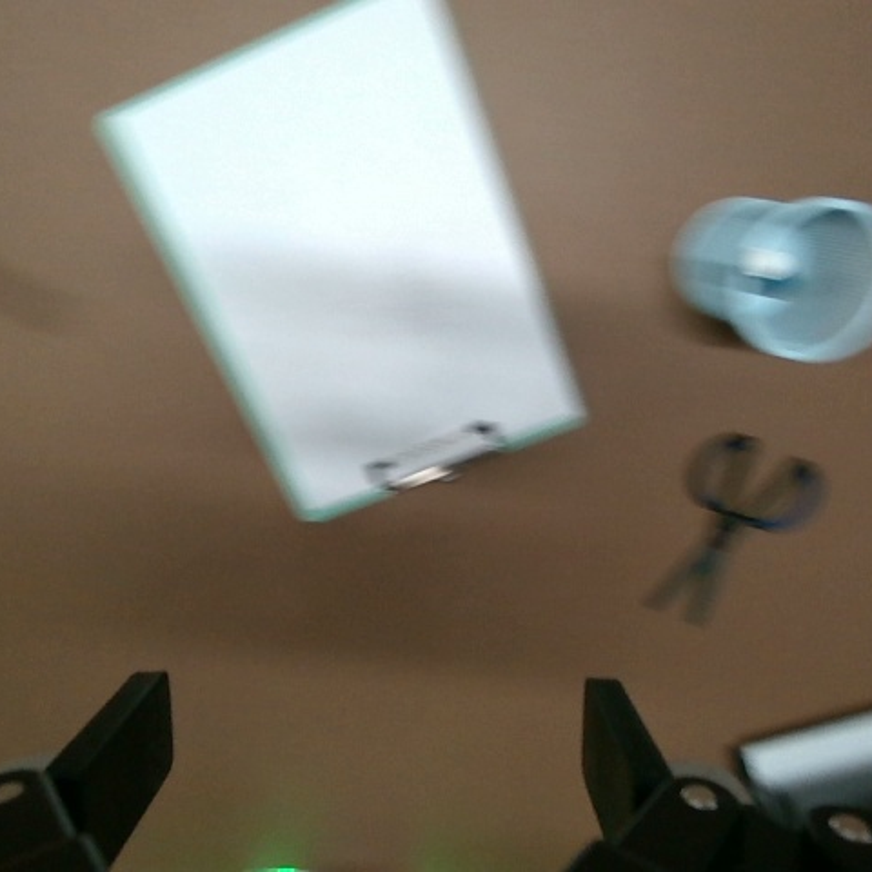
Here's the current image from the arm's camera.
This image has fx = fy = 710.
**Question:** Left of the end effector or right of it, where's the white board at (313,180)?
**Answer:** Left.

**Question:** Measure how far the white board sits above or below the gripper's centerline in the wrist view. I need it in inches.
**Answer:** 7.6 inches up.

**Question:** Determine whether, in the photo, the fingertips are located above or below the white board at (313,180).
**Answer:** Below.

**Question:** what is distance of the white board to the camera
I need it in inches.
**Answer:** 18.1 inches.

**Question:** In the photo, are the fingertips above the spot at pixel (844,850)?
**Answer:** Yes.

